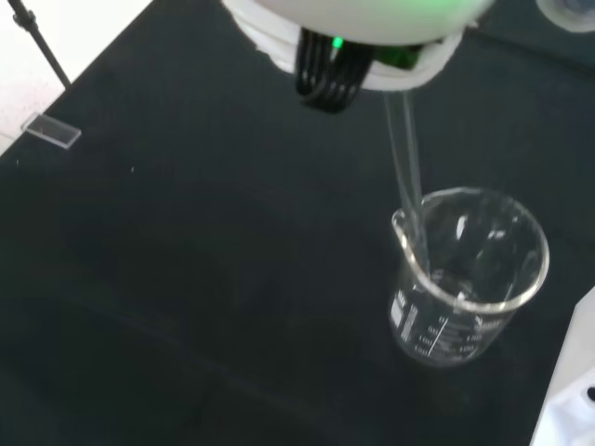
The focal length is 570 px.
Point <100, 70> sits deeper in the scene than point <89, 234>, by 8.6 cm.
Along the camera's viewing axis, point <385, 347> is 35.2 cm out.
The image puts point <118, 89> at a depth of 47.5 cm.
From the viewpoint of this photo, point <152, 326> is 36.4 cm away.
